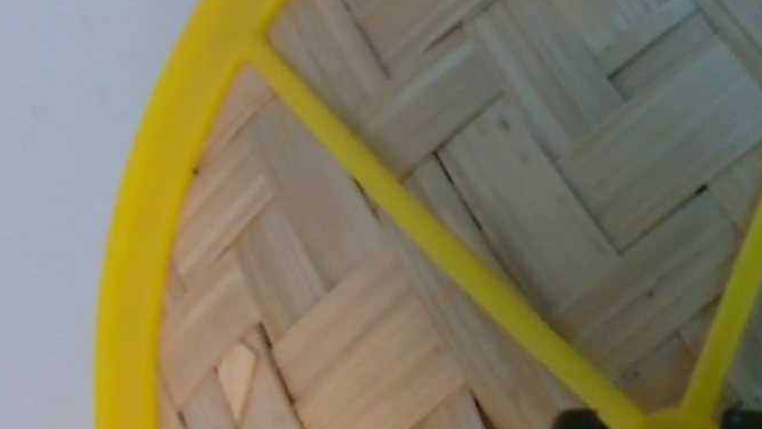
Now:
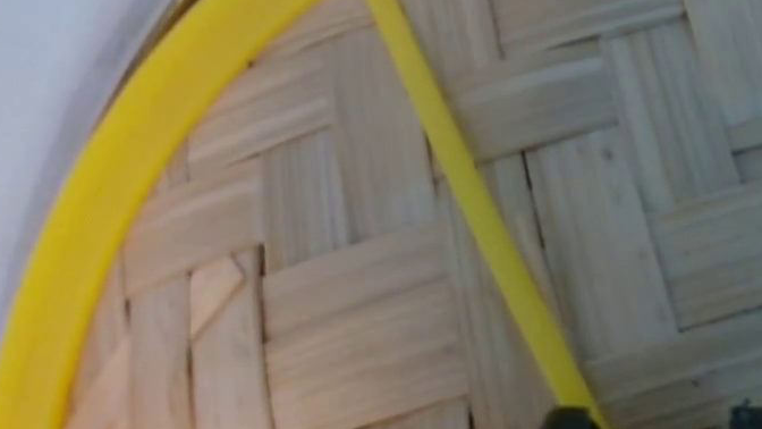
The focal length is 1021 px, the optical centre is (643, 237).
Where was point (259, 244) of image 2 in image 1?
[258, 322]
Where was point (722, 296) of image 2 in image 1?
[642, 208]
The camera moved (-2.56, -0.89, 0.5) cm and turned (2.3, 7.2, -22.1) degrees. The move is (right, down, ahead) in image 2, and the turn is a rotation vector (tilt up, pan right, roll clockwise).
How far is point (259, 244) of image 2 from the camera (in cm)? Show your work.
Same point in image 1: (258, 322)
Lens distortion: small
Corrected for the turn = (258, 322) rotated by (-2.3, -7.2, 22.1) degrees = (94, 183)
Shift in x = 94 - 259 = -165 px
Pixels from centre = 94 - 643 = -549 px
Depth = (focal length · move right - pixels from centre · move ahead) / shift = (1021 · (-2.56) - (-549) · 0.5) / (-165) = (-2613.76 - (-274.5)) / (-165) = -2339.26 / (-165) = 14.2 cm
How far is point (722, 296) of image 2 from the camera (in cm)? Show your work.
Same point in image 1: (642, 208)
Lens distortion: small
Corrected for the turn = (642, 208) rotated by (-2.3, -7.2, 22.1) degrees = (519, 225)
Shift in x = 519 - 722 = -203 px
Pixels from centre = 519 - 643 = -124 px
Depth = (focal length · move right - pixels from centre · move ahead) / shift = (1021 · (-2.56) - (-124) · 0.5) / (-203) = (-2613.76 - (-62)) / (-203) = -2551.76 / (-203) = 12.6 cm
